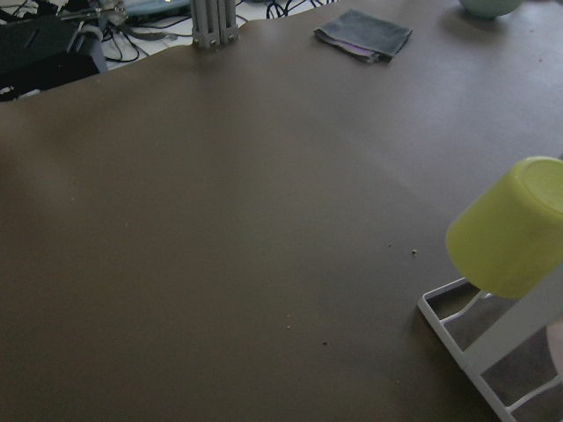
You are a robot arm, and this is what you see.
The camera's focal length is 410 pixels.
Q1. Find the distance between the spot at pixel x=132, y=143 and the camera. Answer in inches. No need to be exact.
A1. 19

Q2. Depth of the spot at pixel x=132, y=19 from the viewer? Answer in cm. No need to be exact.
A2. 87

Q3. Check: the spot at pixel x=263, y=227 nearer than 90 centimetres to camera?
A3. Yep

